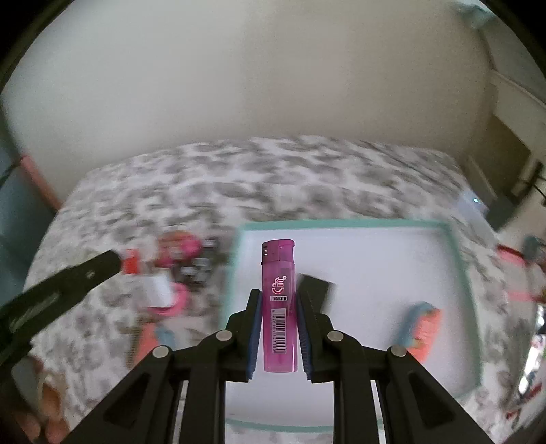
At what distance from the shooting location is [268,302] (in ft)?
0.369

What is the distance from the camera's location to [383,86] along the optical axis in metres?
0.320

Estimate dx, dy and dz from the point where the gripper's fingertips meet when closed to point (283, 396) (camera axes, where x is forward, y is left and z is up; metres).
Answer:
(0.040, -0.006, -0.120)

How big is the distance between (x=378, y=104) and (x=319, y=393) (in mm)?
527

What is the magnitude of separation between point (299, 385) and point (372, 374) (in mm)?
149

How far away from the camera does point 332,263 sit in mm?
245

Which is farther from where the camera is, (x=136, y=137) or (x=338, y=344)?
(x=136, y=137)

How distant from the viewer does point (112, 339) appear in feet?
0.701

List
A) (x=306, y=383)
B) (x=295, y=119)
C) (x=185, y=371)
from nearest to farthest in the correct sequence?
(x=185, y=371)
(x=306, y=383)
(x=295, y=119)

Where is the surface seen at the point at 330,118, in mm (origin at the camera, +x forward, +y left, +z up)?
(408, -122, 278)

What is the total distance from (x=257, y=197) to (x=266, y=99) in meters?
0.262

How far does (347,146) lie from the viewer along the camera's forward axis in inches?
15.03

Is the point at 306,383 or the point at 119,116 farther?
the point at 119,116

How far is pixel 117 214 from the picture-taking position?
0.366 meters

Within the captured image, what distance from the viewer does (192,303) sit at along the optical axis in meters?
0.240

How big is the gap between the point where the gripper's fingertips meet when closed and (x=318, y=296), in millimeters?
82

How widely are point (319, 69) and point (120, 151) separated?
66.1 cm

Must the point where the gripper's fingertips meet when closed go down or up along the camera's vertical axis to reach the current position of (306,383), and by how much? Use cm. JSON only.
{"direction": "down", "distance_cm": 10.7}

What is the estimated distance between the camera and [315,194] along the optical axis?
12.02 inches

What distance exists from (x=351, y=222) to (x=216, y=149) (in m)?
0.346

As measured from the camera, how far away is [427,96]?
0.975ft

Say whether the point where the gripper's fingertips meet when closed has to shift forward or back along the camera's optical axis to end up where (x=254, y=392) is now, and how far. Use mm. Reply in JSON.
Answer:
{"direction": "forward", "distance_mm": 45}

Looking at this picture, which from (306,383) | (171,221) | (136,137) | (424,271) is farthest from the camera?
(136,137)

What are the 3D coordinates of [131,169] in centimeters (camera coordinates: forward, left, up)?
(47.0, 41.3, 20.3)

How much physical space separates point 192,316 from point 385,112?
53.5 cm

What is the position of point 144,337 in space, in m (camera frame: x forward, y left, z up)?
(0.198, 0.160, -0.117)

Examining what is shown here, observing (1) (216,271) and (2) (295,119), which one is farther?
(2) (295,119)
